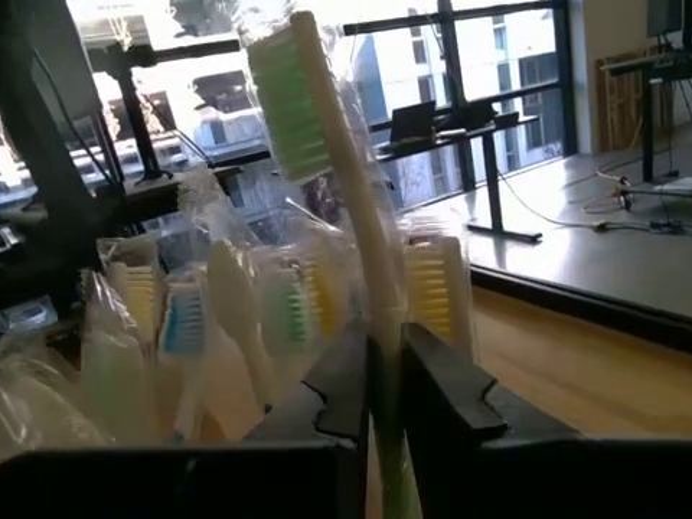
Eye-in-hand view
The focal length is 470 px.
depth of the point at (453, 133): 2848 millimetres.
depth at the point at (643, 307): 378 millimetres.
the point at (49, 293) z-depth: 880 millimetres.
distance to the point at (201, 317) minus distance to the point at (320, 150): 58 millimetres.
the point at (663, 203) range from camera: 3199 millimetres.
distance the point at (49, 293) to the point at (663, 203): 3633 millimetres.
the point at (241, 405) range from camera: 157 millimetres.
